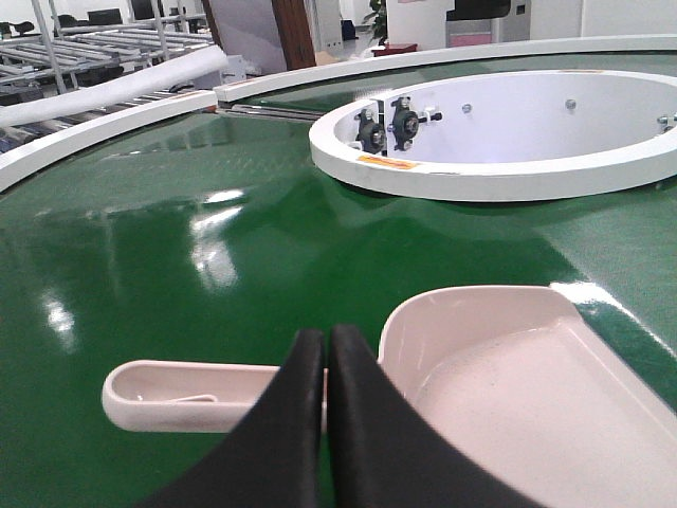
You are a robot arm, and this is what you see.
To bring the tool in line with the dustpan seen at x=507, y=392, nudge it right.
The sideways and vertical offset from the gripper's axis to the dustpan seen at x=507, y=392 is 0.11m right and 0.13m down.
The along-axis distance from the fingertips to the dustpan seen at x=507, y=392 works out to 0.16m.
